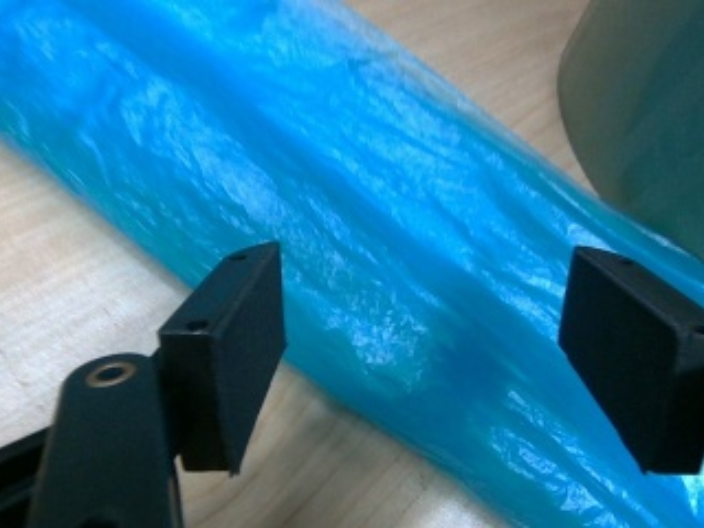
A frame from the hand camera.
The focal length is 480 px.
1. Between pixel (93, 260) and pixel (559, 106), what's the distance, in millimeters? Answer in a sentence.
As the crow flies, pixel (93, 260) to pixel (559, 106) is 170 mm.
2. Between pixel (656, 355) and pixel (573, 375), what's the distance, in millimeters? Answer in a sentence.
As the crow flies, pixel (656, 355) to pixel (573, 375) is 64 mm.
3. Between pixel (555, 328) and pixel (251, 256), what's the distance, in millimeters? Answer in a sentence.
As the crow flies, pixel (555, 328) to pixel (251, 256) is 91 mm.
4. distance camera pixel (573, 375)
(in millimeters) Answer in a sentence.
From where the picture was taken, pixel (573, 375) is about 129 mm away.
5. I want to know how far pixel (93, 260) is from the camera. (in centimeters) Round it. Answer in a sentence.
Pixel (93, 260) sits 13 cm from the camera.
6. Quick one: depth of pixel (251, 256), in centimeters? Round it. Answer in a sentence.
The distance between the lens and pixel (251, 256) is 9 cm.
